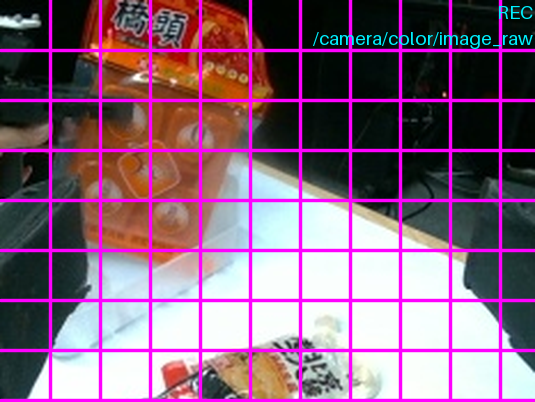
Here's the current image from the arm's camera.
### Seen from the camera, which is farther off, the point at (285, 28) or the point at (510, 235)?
The point at (285, 28)

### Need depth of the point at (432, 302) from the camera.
Around 50.1 cm

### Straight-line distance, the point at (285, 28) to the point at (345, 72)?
Around 24.4 cm

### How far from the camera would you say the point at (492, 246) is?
Around 9.5 cm

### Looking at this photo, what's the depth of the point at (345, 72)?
Around 166.2 cm

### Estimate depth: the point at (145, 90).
Around 45.6 cm

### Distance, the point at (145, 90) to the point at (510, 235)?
Around 41.2 cm

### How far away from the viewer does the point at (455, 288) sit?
Around 52.1 cm

